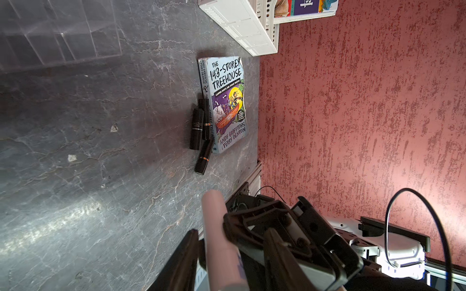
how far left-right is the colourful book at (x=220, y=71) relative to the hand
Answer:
left by 2.2 centimetres
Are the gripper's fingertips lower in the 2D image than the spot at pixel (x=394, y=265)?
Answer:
no
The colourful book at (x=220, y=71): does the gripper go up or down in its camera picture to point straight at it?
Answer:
up
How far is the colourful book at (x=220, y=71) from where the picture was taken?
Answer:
~35.4 centimetres
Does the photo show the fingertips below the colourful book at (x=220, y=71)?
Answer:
yes
